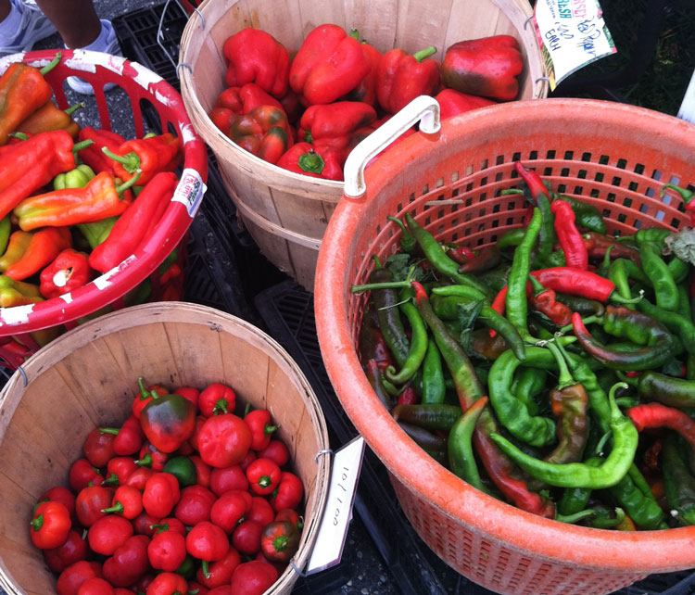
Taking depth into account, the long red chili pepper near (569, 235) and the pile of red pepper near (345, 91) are 0.37 m apart.
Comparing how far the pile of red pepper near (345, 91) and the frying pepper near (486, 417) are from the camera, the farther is the pile of red pepper.
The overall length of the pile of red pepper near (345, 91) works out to 0.40 m.
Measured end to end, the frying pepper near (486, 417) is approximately 0.24 m.
